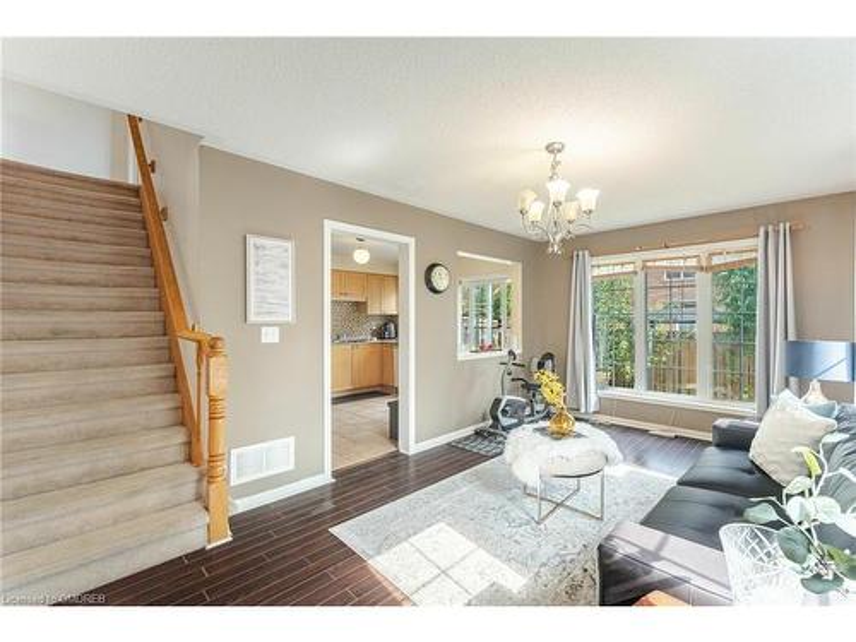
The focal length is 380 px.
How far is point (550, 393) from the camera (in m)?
2.551
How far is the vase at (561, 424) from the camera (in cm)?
256.9
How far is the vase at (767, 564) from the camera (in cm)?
86.1
